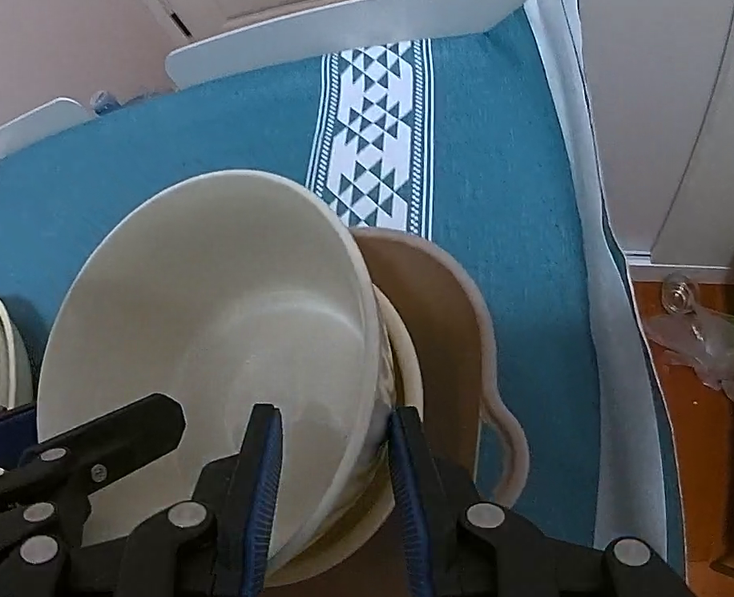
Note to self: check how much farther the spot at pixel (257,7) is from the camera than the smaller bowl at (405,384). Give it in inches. 45.1 in
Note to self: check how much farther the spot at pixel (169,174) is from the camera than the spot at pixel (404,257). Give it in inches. 5.7 in
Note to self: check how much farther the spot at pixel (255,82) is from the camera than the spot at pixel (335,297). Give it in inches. 5.9 in
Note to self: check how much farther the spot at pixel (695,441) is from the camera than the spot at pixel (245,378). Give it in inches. 22.7 in
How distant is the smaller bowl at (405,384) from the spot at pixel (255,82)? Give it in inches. 10.0 in
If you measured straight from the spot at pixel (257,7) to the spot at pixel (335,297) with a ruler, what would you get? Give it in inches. 57.8 in
